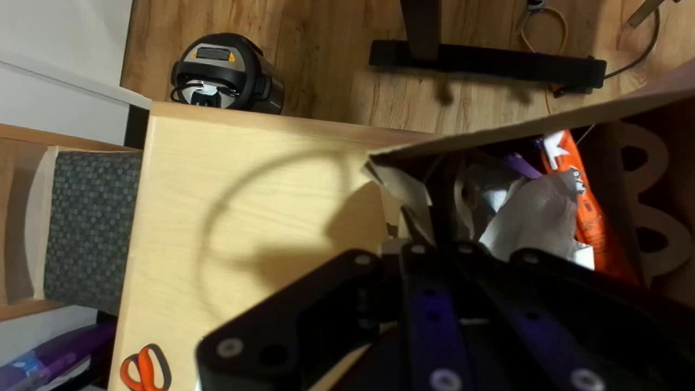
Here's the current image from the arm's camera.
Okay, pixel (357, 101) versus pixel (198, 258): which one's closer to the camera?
pixel (198, 258)

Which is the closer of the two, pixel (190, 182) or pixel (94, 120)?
pixel (190, 182)

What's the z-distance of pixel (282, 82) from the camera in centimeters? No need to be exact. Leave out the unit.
138

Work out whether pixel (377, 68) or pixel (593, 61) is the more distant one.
pixel (377, 68)

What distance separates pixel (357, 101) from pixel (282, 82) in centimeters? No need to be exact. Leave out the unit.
27

